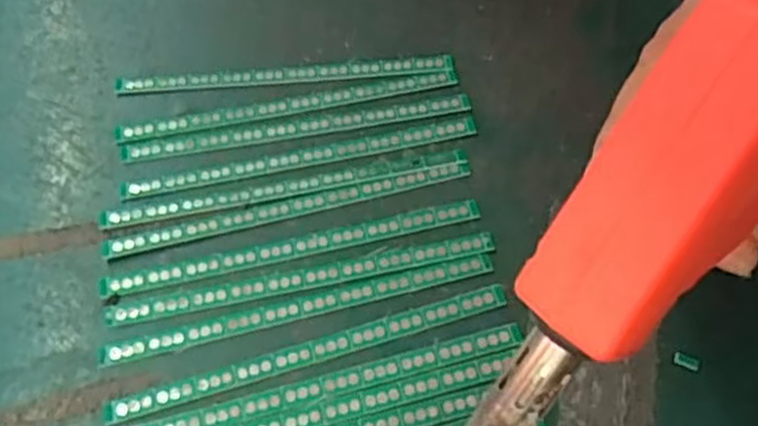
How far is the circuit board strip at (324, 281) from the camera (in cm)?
26.9
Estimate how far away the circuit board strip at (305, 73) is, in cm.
31.4
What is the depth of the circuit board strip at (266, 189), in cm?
28.7
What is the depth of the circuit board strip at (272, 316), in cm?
26.3
